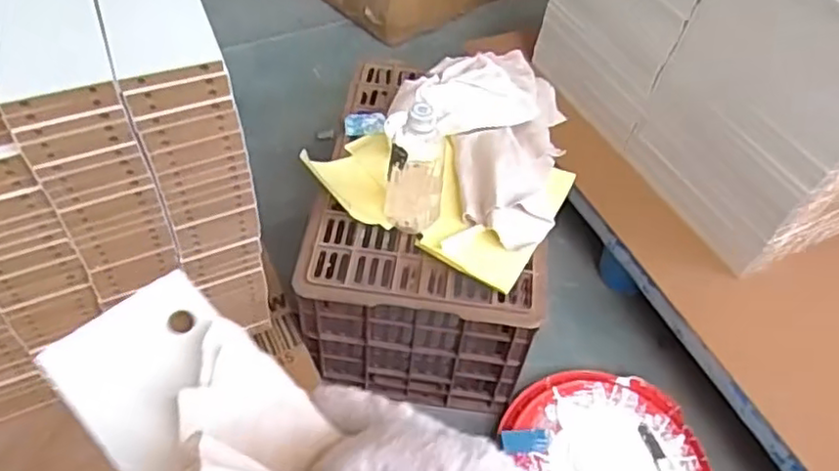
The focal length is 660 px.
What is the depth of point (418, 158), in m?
0.74
